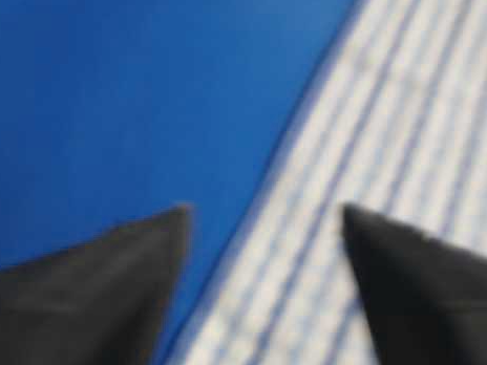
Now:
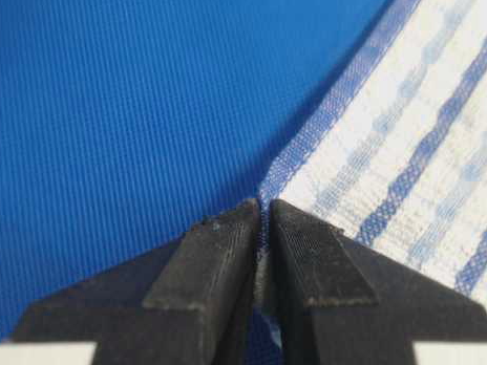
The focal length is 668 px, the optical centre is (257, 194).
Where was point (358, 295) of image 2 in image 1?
on the gripper
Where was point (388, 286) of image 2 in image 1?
on the gripper
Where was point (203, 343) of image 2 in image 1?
on the gripper
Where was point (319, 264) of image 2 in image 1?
on the gripper
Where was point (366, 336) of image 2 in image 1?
on the gripper
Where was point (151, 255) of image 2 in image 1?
on the gripper
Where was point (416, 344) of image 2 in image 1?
on the gripper
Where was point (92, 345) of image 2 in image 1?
on the gripper
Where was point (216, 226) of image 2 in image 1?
on the gripper
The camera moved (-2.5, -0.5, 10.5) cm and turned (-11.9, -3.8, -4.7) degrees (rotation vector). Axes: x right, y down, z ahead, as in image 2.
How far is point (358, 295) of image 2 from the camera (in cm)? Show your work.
Same point in image 1: it moves with the camera, so can't triangulate
Depth by eye ≈ 9.6 cm
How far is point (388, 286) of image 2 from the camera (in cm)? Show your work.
Same point in image 1: it moves with the camera, so can't triangulate
Depth by eye ≈ 9.8 cm
